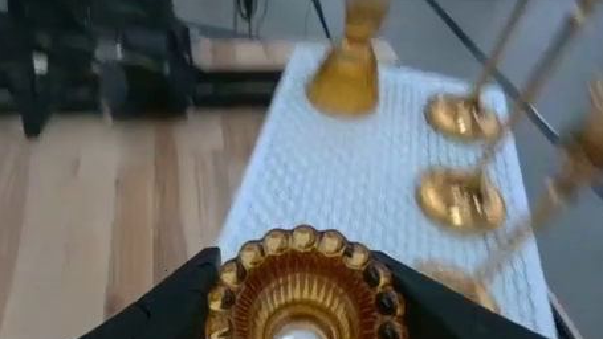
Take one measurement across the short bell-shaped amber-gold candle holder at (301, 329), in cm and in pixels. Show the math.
True size ≈ 3.7 cm
Edge pixels: (207, 327), (404, 327)
Apparent size = 404 − 207 = 197 px
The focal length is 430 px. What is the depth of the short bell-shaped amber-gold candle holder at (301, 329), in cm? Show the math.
Distance from the camera = focal length × true size ÷ apparent size = 430 × 3.7 ÷ 197 = 8.1 cm
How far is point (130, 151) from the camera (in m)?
0.53
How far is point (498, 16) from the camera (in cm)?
289.6
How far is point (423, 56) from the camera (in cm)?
248.7
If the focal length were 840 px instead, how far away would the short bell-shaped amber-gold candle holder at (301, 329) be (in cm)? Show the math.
Distance from the camera = focal length × true size ÷ apparent size = 840 × 3.7 ÷ 197 = 15.8 cm
